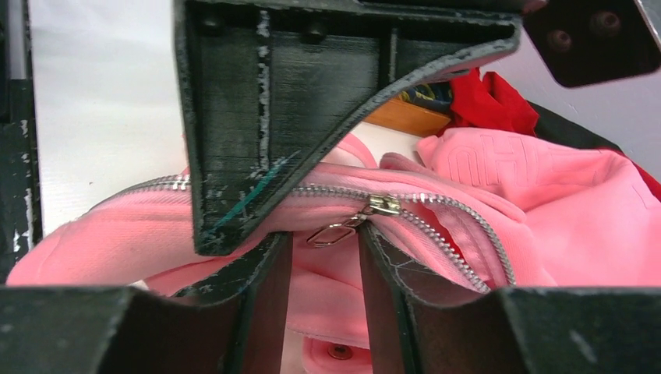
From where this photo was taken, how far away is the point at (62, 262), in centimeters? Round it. ~12 cm
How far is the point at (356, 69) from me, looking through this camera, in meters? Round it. ~0.10 m
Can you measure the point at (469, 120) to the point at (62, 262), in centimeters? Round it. ~46 cm
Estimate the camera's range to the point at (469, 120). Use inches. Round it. ~18 in
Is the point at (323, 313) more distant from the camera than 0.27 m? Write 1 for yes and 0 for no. 0
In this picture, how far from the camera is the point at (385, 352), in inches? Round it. ~3 in
